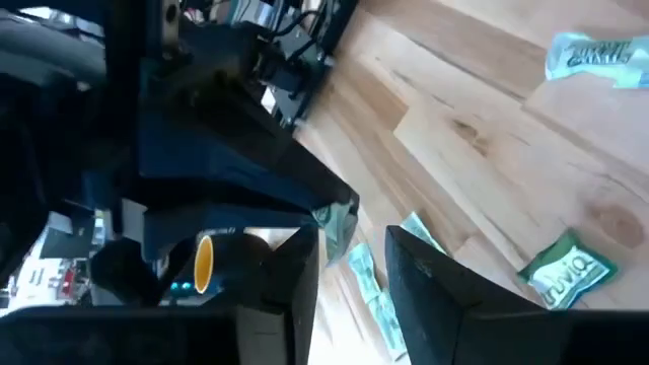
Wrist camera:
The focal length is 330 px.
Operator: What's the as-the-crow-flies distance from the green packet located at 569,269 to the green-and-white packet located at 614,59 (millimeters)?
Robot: roughly 132 millimeters
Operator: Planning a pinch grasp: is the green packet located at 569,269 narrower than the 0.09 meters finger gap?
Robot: yes
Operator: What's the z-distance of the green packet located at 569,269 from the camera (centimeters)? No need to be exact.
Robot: roughly 20 centimeters
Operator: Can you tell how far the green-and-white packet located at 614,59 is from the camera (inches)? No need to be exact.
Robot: roughly 8 inches
